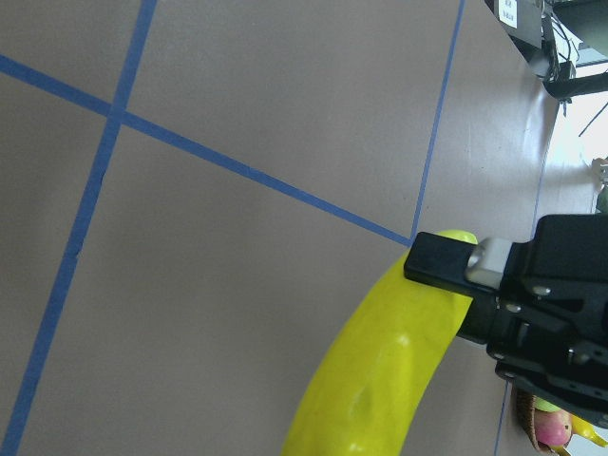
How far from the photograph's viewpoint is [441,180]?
24.54 inches

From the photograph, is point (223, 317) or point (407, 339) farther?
point (223, 317)

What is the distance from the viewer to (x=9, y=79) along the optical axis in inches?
10.62

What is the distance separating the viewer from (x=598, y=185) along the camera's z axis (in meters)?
1.17

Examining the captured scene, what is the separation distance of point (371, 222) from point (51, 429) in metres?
0.37

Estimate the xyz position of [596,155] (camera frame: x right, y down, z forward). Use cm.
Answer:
(76.1, -19.4, 114.4)

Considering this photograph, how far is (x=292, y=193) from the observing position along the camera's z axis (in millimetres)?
434

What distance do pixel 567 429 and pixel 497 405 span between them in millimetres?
161

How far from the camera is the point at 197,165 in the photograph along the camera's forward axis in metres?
0.36

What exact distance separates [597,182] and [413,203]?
0.86 m

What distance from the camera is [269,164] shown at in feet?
1.35

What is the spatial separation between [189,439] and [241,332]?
0.10 meters

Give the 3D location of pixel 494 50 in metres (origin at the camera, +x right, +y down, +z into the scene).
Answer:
(0.306, -0.288, 0.708)

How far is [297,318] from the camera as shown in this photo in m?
0.45

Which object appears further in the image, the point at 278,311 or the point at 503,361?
the point at 278,311

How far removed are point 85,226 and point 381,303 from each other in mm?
218

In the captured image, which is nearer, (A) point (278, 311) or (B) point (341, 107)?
(A) point (278, 311)

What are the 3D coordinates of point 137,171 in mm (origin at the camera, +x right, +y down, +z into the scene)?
(-124, -43, 327)

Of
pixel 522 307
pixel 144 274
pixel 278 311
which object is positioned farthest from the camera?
pixel 278 311

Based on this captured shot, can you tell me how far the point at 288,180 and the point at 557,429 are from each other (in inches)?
29.85

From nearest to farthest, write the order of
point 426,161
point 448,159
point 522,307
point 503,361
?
1. point 522,307
2. point 503,361
3. point 426,161
4. point 448,159

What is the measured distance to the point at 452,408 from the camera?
689 mm

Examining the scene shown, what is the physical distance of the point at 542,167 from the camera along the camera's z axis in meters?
0.88
